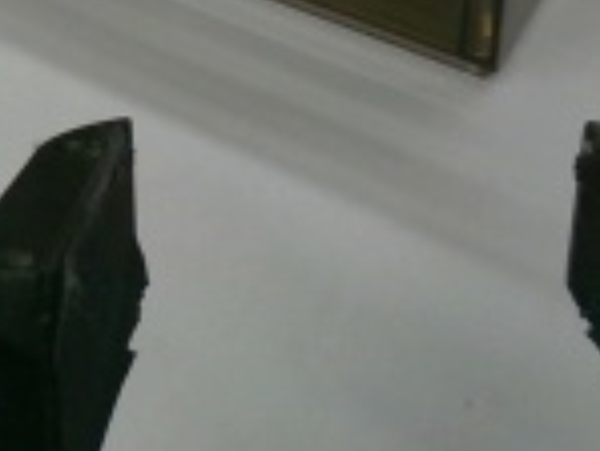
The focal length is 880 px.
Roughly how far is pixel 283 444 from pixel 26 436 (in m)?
0.105

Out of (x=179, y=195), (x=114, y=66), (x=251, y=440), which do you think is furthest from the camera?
(x=114, y=66)

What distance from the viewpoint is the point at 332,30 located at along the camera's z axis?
0.219m

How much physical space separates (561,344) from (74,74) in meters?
0.134

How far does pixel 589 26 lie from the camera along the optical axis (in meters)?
0.211

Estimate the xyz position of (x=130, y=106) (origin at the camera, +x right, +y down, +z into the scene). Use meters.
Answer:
(-0.042, -0.030, 0.215)

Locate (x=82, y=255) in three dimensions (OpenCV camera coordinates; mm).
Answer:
(-19, 2, 76)

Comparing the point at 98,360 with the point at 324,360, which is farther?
the point at 324,360

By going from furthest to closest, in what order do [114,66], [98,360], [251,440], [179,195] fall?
1. [114,66]
2. [179,195]
3. [251,440]
4. [98,360]

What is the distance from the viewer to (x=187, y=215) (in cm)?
19.9

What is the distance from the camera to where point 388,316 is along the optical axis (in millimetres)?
182

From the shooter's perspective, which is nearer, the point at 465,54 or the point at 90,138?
the point at 90,138

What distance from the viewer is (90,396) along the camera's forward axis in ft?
0.258

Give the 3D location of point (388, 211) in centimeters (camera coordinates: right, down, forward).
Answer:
(1.9, -0.3, 19.3)

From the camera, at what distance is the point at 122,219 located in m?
0.089

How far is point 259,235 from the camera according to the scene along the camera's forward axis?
194 mm

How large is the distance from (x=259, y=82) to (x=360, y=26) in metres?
0.029

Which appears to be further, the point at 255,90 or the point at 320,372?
the point at 255,90

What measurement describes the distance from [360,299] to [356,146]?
3.7cm

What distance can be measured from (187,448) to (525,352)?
0.068m

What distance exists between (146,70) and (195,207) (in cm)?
4.3

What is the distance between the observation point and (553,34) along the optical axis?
210 mm

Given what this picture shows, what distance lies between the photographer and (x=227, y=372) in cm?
18.1
